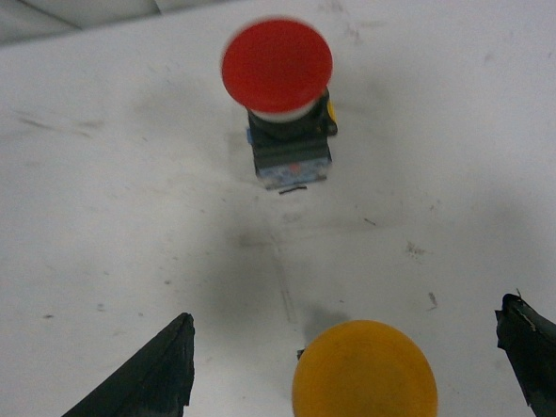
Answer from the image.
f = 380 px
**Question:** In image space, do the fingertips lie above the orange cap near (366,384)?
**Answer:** yes

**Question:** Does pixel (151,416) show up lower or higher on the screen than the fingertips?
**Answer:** lower

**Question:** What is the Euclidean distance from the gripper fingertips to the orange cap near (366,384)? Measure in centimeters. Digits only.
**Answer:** 2.0

